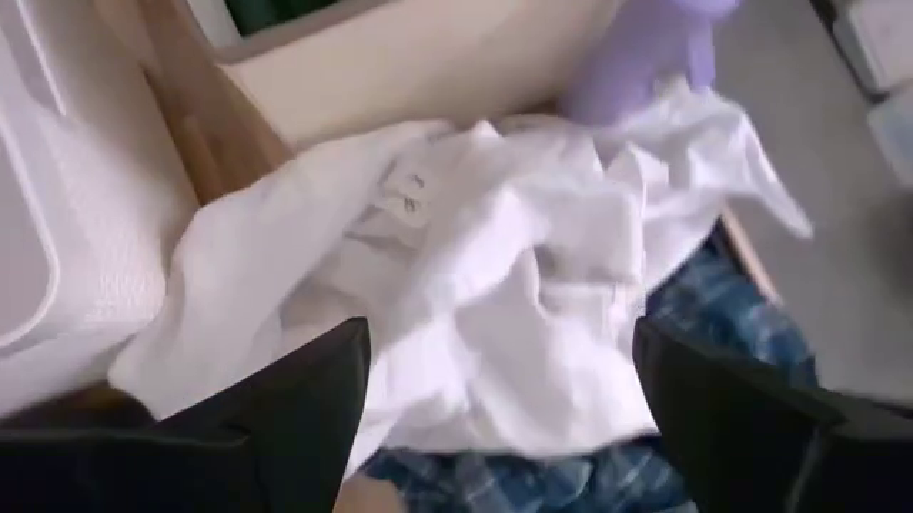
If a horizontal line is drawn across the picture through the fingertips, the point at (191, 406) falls below it.
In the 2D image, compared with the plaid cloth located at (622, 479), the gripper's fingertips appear higher.
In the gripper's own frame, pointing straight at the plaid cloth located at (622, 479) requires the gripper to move down.
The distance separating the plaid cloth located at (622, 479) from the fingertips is 26 cm.
